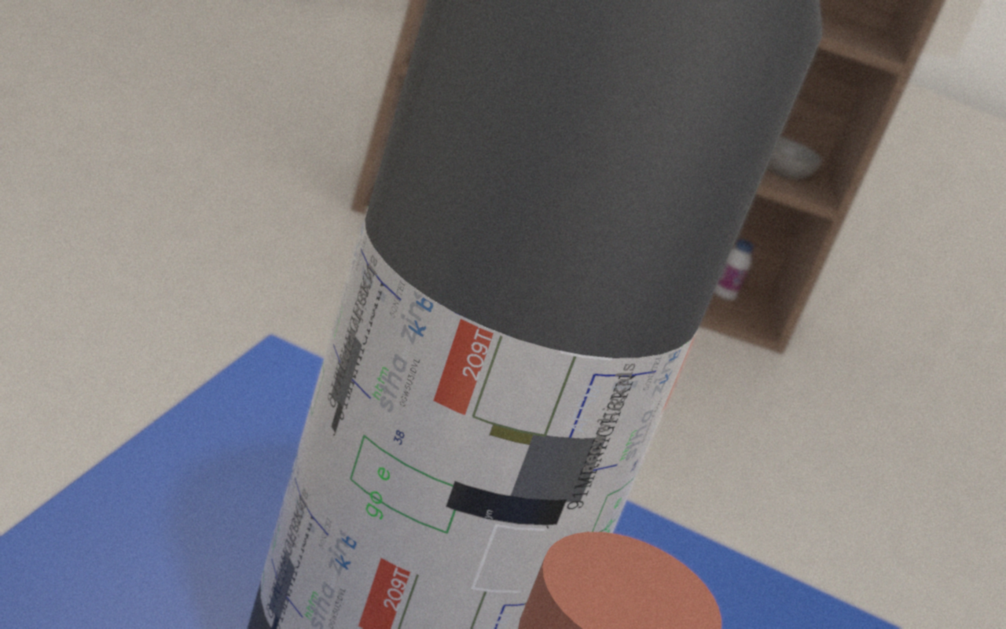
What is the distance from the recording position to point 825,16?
2289 mm

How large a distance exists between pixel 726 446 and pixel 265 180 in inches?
35.32

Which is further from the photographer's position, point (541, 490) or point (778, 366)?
point (778, 366)

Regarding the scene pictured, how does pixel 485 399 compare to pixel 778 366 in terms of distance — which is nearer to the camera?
pixel 485 399

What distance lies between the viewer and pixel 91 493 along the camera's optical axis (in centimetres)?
46.4

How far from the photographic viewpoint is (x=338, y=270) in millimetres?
2142

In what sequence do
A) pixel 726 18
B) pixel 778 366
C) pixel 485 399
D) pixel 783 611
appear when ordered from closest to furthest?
1. pixel 726 18
2. pixel 485 399
3. pixel 783 611
4. pixel 778 366

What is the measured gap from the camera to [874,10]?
232.6cm

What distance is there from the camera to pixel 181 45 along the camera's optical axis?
2.793 metres

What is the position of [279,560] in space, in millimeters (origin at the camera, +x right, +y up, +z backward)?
(-60, -66, -372)

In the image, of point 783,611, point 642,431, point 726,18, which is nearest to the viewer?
point 726,18

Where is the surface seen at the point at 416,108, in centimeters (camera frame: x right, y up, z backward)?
(-1.9, 4.6, -31.2)

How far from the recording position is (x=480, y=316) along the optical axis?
31.0 cm

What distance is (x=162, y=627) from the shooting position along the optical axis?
42.0cm

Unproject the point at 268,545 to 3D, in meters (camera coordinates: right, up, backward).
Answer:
(-0.079, -0.078, -0.469)

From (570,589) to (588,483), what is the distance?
120 mm

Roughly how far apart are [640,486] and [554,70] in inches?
63.33

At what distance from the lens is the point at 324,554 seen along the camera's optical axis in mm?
353

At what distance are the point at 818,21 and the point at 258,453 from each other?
0.286 m

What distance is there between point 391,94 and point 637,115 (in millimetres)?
2003

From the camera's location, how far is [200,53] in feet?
9.131

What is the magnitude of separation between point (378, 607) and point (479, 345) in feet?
0.260
